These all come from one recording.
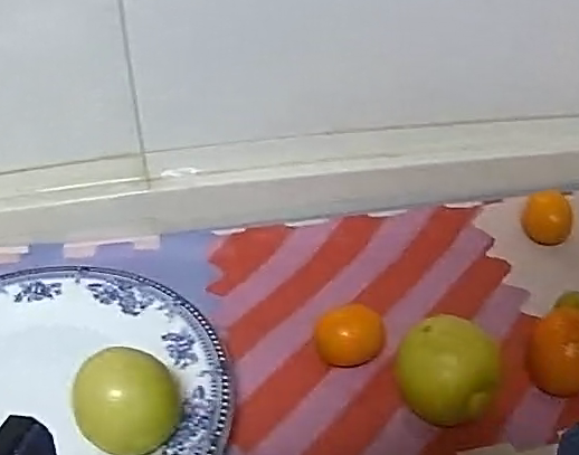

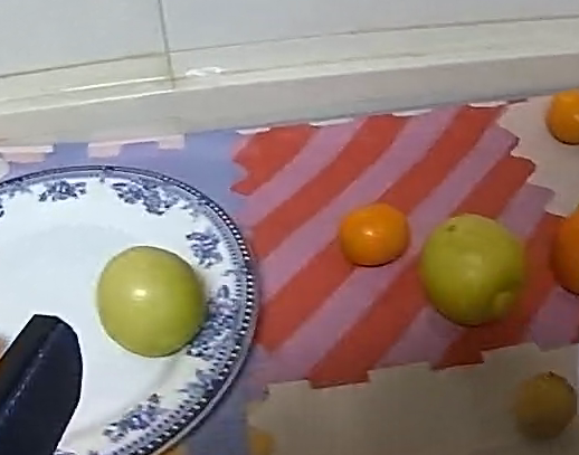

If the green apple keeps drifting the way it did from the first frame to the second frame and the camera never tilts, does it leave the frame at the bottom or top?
Top
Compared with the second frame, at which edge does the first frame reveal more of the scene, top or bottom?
Top
